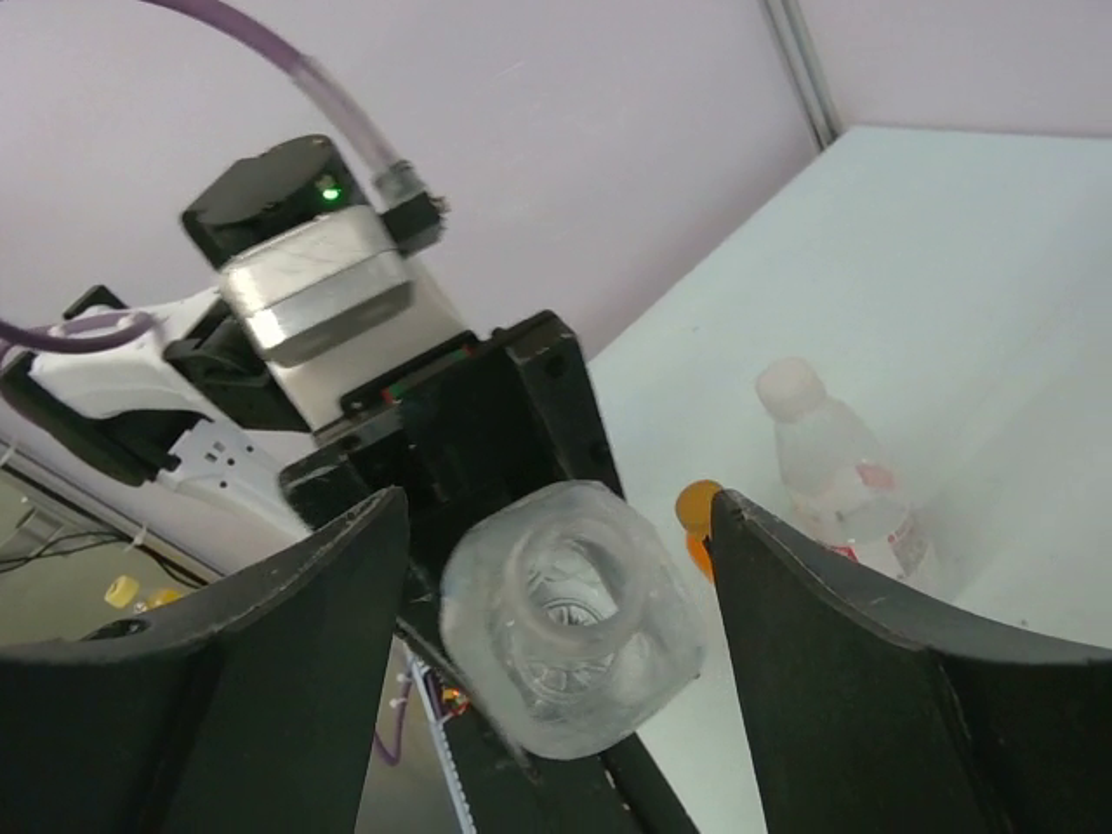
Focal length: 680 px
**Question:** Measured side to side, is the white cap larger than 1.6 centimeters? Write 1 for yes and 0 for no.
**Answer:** 1

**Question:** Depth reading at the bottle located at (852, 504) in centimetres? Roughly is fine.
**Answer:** 39 centimeters

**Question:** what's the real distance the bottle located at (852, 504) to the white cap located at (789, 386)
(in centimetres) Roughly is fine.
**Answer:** 9 centimeters

